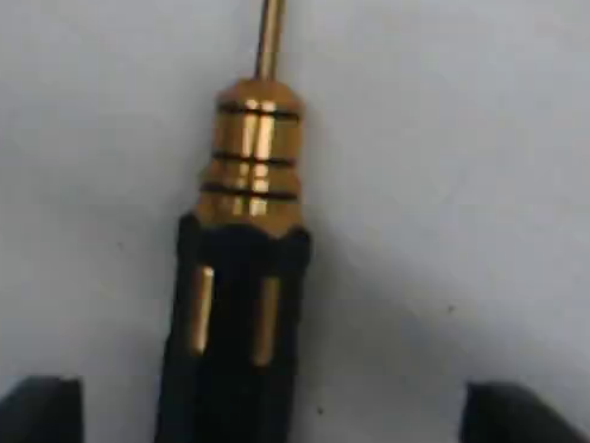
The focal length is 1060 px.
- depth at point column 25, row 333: 157 mm
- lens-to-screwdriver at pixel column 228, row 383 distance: 140 mm
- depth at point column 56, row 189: 155 mm
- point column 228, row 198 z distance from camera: 141 mm
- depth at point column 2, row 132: 154 mm
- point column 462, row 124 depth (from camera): 154 mm
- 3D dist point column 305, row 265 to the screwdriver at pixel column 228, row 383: 20 mm
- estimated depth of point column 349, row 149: 154 mm
